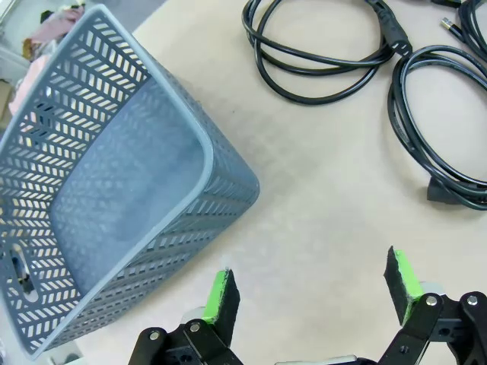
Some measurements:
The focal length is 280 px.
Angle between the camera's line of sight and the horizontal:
70°
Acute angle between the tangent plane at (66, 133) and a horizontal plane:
87°
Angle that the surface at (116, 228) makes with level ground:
0°
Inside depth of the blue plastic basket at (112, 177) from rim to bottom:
12.3 centimeters
